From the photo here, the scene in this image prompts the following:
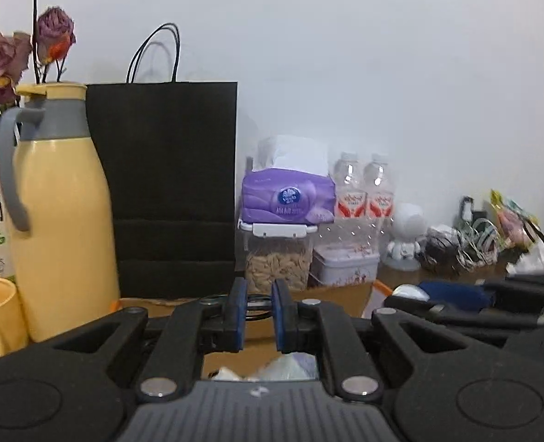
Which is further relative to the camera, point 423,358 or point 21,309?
point 21,309

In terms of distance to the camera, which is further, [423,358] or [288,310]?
[288,310]

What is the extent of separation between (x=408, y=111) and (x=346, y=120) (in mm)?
152

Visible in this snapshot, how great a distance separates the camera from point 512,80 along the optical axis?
2.310 ft

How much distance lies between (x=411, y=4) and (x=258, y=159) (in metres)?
0.488

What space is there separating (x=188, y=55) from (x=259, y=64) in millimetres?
127

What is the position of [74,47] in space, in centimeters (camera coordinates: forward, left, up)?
(47.8, 34.8, 30.2)

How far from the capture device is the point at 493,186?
0.773 meters

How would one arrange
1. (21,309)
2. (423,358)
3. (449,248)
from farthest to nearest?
(449,248) → (21,309) → (423,358)

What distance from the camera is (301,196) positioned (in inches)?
19.33

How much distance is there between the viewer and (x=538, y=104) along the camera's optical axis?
0.748m

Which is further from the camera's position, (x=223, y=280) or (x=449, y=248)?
(x=449, y=248)

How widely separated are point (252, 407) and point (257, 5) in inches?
25.15

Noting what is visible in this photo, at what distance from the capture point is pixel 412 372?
64mm

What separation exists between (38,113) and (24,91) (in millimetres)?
31

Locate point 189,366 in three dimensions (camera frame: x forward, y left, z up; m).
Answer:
(0.067, 0.017, -0.031)

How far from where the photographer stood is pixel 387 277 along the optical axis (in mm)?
638

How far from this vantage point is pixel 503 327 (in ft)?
0.436

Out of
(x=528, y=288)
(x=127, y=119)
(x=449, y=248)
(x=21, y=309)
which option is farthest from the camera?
(x=449, y=248)

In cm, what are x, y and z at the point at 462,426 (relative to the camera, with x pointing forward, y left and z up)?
(4.5, -3.3, -3.6)

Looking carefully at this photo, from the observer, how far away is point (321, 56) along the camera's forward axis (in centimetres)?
58.9

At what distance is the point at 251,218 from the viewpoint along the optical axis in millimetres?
503

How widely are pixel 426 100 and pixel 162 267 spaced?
0.622m
